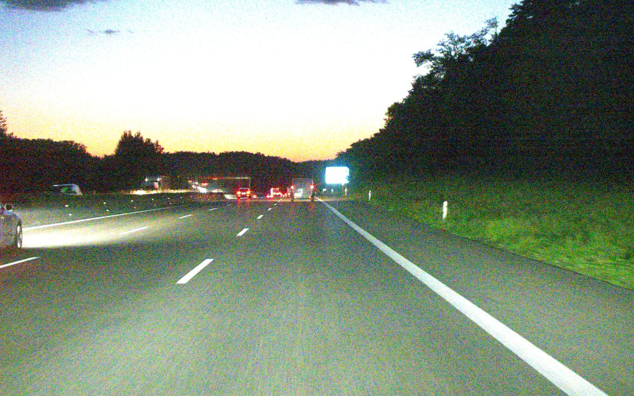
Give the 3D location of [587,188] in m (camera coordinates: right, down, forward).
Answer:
(10.01, -0.35, 45.18)

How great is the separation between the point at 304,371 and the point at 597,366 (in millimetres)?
2631

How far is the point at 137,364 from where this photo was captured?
1032 centimetres

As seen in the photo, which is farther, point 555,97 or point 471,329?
point 555,97

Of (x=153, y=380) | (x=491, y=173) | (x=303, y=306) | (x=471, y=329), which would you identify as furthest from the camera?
(x=491, y=173)

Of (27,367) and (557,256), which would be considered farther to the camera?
(557,256)

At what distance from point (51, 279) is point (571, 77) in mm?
41275

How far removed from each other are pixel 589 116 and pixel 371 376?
155 ft

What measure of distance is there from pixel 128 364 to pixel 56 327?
9.24 feet

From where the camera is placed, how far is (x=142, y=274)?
20377 mm

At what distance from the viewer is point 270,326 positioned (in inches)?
524

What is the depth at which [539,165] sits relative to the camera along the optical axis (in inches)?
2254

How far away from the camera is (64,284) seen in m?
18.1

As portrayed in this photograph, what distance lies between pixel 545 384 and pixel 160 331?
4.49m

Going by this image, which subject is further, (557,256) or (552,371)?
(557,256)

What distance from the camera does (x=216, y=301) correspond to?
15.9 m

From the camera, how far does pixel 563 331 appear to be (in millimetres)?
13188

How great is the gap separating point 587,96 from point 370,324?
152 feet

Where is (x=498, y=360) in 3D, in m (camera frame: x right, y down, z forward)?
(1.63, 1.45, 10.99)

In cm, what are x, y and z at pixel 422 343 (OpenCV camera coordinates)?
(103, 141, 1197)

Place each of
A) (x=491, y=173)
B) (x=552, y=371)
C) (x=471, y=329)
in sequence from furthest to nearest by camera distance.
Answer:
(x=491, y=173) > (x=471, y=329) > (x=552, y=371)

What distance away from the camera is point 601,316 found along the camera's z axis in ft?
48.6

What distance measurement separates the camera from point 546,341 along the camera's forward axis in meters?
12.2
